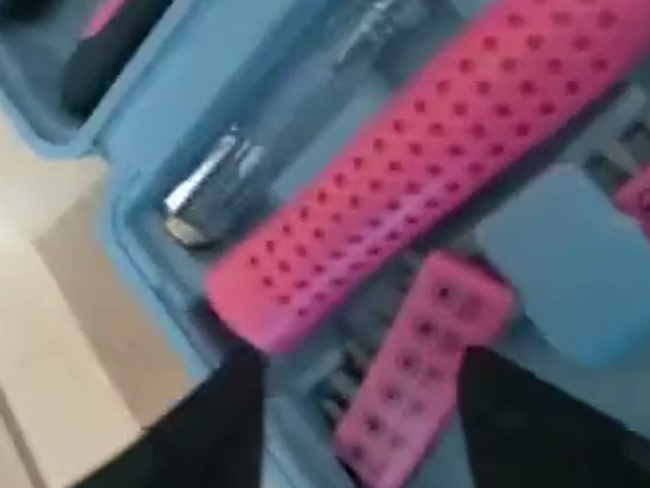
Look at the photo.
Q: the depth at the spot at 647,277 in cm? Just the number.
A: 10.0
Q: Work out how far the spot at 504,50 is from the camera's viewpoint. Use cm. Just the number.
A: 10.4
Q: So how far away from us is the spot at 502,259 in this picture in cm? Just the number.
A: 10.9
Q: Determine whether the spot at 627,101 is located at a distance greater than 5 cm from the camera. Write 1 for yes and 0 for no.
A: 1
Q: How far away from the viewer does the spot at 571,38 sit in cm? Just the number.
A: 10.1
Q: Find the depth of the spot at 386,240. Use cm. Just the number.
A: 11.8
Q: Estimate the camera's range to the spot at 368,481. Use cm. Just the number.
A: 12.6
